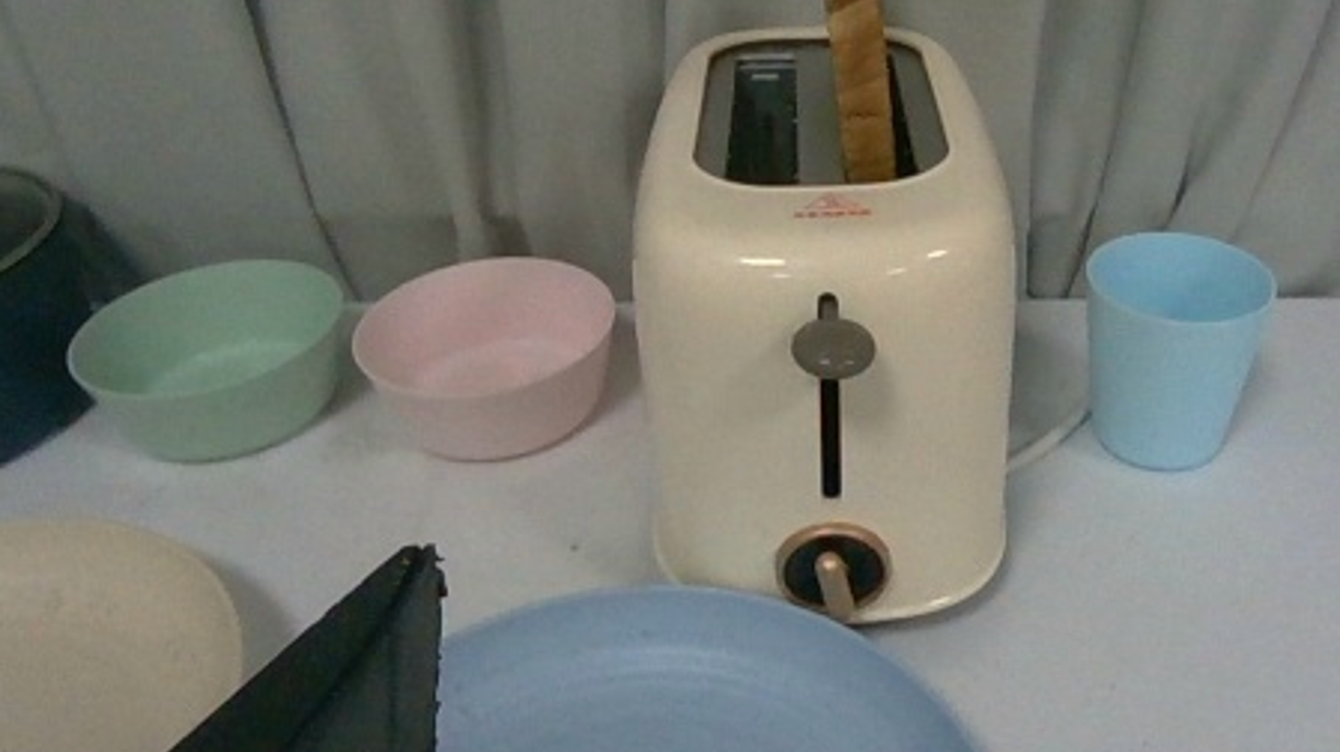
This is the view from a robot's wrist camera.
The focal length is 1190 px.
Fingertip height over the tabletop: 10.4 inches
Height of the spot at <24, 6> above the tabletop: 7.0 inches
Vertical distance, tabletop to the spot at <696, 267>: 6.0 inches
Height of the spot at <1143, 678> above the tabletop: 0.0 inches
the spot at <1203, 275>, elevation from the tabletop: 2.7 inches
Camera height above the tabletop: 13.2 inches
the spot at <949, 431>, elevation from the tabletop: 3.7 inches
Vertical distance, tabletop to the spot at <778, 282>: 6.0 inches
